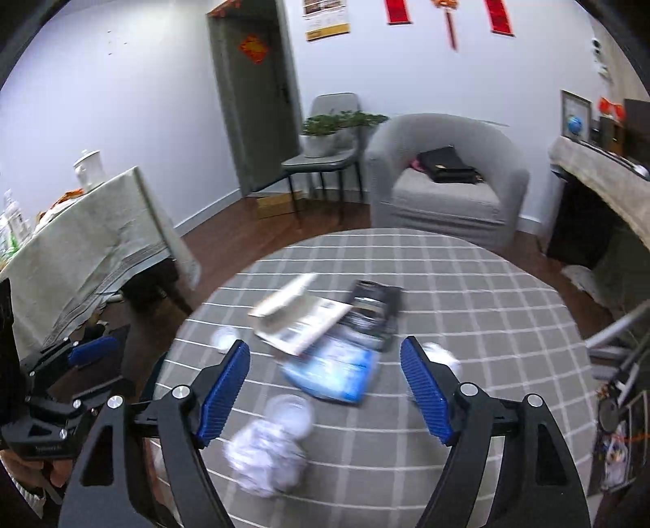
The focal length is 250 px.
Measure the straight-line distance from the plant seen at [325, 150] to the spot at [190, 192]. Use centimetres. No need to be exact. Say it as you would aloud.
One hundred twenty-eight centimetres
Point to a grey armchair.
[446, 182]
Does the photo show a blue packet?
Yes
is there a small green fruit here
No
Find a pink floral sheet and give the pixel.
No pink floral sheet in view
